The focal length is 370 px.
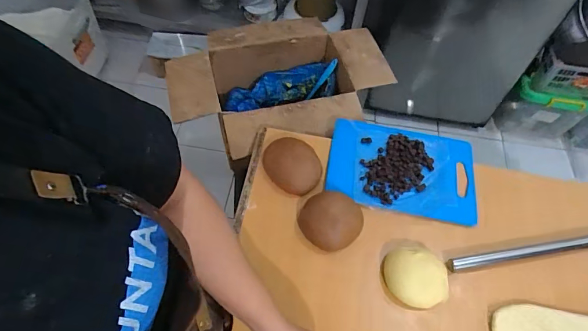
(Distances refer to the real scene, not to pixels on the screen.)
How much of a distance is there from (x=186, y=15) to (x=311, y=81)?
3.027ft

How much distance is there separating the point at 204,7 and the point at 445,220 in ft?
4.63

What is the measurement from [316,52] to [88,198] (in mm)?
819

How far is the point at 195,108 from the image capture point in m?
0.81

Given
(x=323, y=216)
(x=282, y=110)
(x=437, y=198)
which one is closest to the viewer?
(x=323, y=216)

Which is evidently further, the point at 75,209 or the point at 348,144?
the point at 348,144

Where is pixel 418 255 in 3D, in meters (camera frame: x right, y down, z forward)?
(0.212, 0.152, 0.633)

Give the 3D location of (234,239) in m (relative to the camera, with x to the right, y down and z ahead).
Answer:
(-0.072, 0.090, 0.453)

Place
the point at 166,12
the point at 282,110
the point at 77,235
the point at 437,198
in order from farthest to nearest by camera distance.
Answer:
the point at 166,12
the point at 282,110
the point at 437,198
the point at 77,235

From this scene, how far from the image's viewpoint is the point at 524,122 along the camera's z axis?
5.229ft

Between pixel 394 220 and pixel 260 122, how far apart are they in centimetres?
34.4

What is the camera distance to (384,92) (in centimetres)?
173.6

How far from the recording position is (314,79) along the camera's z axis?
101.8cm

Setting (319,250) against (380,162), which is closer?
(319,250)

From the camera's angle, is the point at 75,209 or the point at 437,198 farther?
the point at 437,198

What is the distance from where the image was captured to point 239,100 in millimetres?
1022

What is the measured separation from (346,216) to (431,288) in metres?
0.18

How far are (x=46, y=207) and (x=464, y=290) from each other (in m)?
0.64

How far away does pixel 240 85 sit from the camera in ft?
3.34

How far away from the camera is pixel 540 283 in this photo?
2.128 feet

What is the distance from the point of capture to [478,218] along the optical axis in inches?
27.60

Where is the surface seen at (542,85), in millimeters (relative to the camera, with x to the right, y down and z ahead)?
(977, -313, 1464)

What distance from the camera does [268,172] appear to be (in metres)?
0.72
